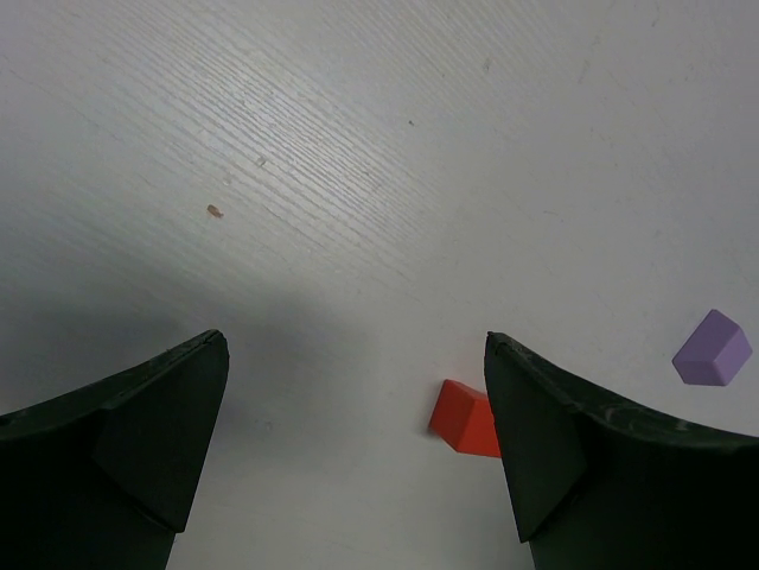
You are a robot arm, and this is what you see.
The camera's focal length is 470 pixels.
Q: If this photo were printed on clear film and viewed from the back, would the bright red-orange block at (463,416) be on the right or left of the lilac block at (718,349)?
A: Right
Q: If the lilac block at (718,349) were knocked directly away from the bright red-orange block at (463,416), would it slide toward the right or left edge of the picture?
A: Right
